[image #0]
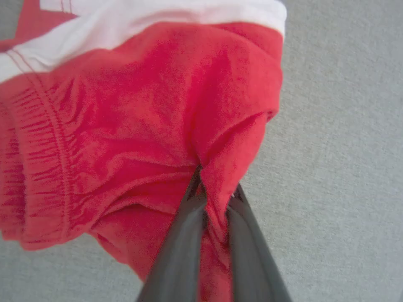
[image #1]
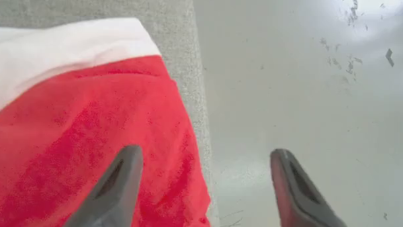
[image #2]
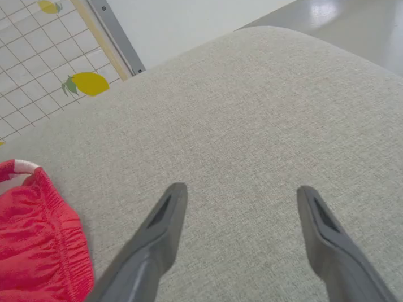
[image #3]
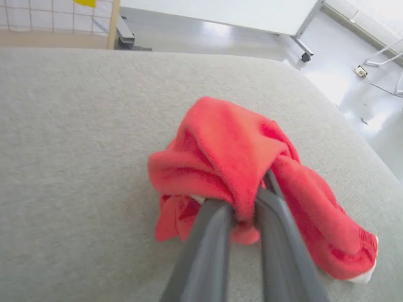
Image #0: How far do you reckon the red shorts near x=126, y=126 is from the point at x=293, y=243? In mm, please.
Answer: Estimated: 152 mm.
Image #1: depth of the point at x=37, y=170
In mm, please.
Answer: Somewhere near 142 mm.
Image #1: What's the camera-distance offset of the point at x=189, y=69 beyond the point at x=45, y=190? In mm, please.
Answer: It's 74 mm deeper.
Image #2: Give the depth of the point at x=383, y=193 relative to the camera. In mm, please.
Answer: Maybe 162 mm.
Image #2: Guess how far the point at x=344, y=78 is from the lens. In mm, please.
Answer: Approximately 256 mm.
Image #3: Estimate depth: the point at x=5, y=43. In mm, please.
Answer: The depth is 665 mm.
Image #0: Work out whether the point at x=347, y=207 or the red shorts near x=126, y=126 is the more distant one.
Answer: The point at x=347, y=207 is the farther one.
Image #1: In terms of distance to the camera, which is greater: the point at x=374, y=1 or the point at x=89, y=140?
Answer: My answer is the point at x=374, y=1.
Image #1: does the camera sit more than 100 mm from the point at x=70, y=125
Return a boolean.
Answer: true
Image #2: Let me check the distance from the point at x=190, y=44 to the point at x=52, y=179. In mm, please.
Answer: Best guess: 889 mm.
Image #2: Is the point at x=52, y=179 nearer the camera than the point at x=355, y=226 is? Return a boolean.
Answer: false
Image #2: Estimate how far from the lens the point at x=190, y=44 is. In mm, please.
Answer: 1053 mm, roughly.
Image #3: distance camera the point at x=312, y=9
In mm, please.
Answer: 1305 mm, roughly.
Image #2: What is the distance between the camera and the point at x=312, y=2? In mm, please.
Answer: Roughly 1186 mm.
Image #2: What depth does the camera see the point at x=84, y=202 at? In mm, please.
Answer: Approximately 235 mm.
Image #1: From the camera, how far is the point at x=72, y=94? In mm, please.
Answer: Around 157 mm.
